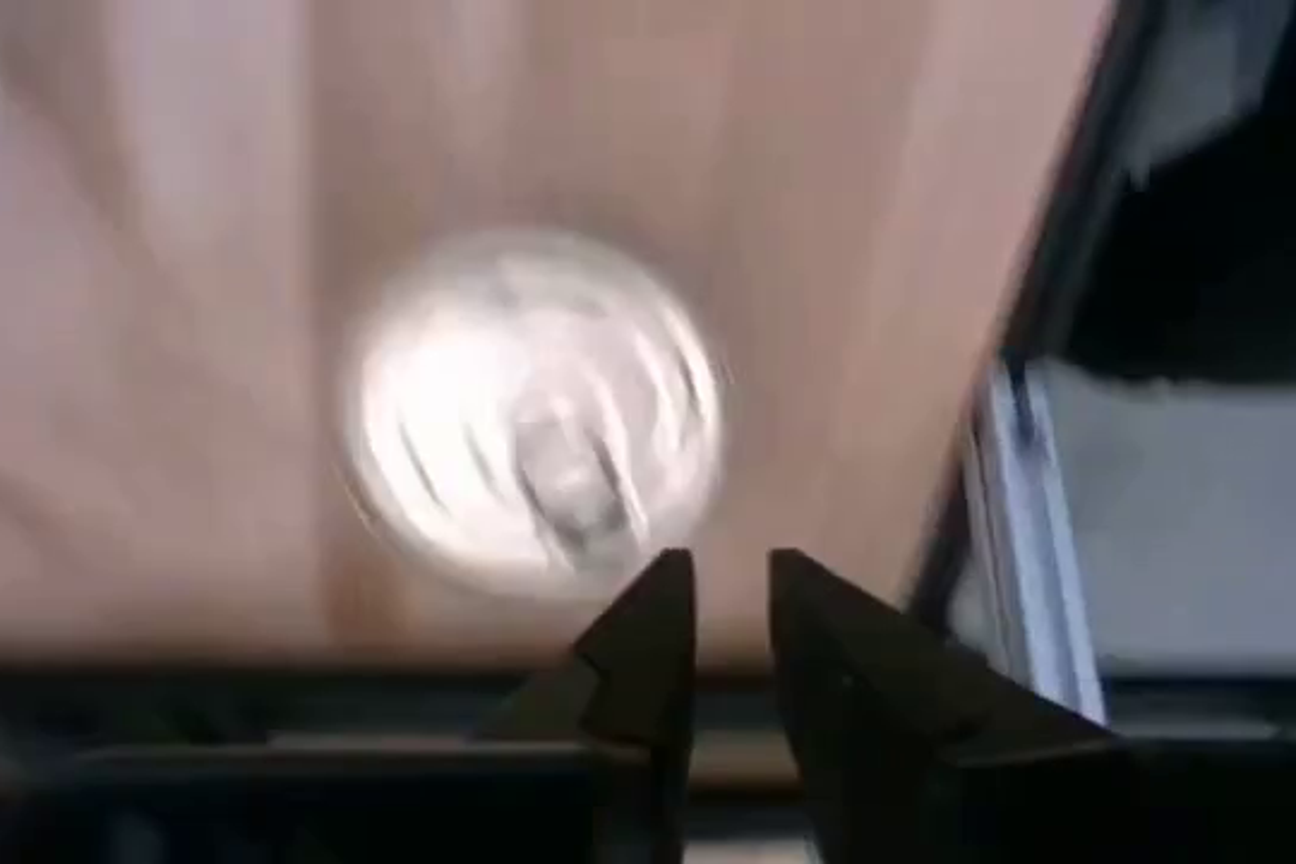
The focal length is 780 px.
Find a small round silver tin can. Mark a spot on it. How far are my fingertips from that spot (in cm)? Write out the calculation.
Where the fingertips would meet: at (729, 577), depth ~ 11.0 cm
Small round silver tin can: at (536, 421), depth ~ 22.3 cm
Forward = object depth - fingertip depth = 22.3 - 11.0 = 11.3 cm
Right of the fingertips ~ -4.5 cm
Down from the fingertips ~ -2.5 cm
Straight-line distance = sqrt(forward**2 + right**2 + down**2) = sqrt(11.3**2 + (-4.5)**2 + (-2.5)**2) = 12.4 cm
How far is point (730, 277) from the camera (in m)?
0.209
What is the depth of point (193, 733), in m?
0.244
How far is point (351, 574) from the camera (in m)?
0.241
